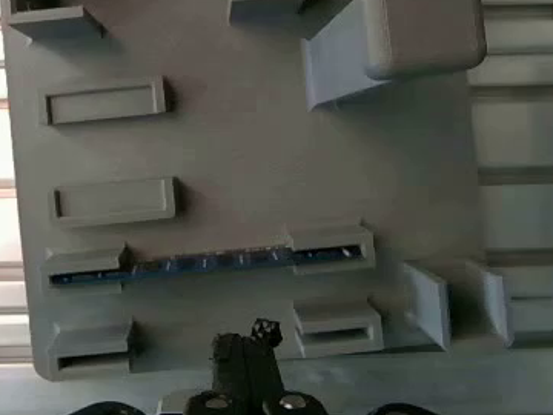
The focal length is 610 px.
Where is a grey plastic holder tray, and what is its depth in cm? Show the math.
Pixel: (195, 205)
Opposite edges: (15, 161), (468, 118)
Size in pixels = sqrt((468 - 15)^2 + (161 - 118)^2) = 455 px
Actual size: about 21.4 cm
Distance = focal length * actual size / size in pixels = 610 * 21.4 / 455 = 28.7 cm
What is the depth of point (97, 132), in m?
0.286
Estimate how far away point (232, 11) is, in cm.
26.6
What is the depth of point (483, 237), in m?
0.286
